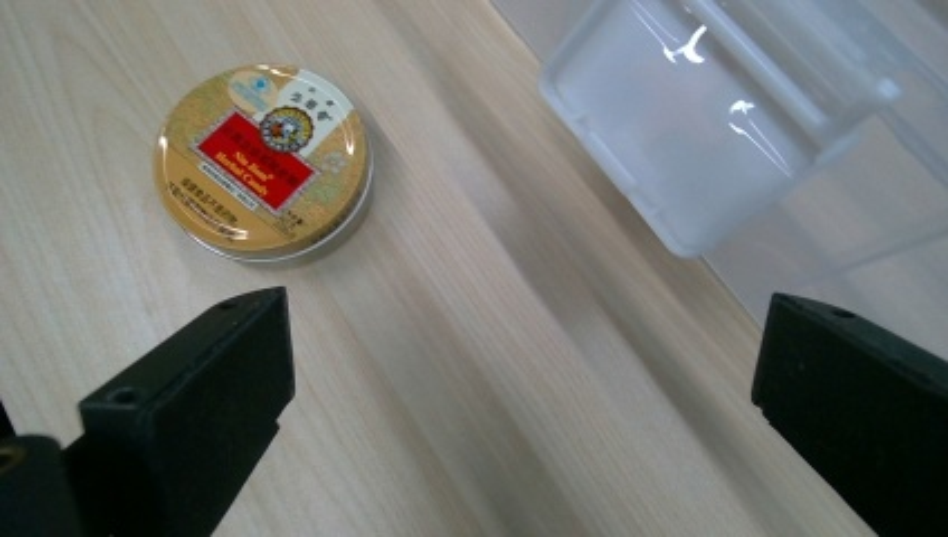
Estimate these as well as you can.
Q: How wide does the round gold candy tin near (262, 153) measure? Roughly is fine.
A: About 7 centimeters.
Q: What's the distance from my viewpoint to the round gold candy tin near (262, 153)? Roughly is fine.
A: About 16 centimeters.
